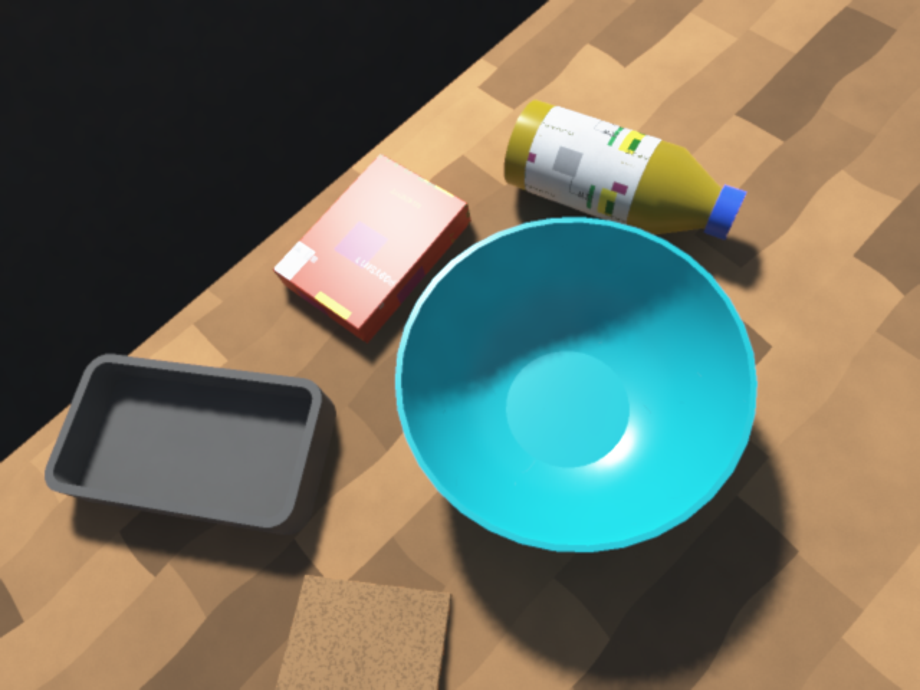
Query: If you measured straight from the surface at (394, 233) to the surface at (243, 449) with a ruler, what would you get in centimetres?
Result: 16.4
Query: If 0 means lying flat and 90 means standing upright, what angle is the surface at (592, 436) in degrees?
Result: 0
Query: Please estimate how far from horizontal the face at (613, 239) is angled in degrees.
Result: 79
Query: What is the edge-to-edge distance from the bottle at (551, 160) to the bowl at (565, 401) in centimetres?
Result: 3.7
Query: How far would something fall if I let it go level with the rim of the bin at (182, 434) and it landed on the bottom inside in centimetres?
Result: 2.4
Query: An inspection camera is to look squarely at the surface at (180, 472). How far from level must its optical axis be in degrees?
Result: 90
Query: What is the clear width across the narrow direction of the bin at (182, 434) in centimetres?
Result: 7.5
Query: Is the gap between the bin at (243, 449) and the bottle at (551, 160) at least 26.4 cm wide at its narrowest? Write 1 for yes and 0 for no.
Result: 0
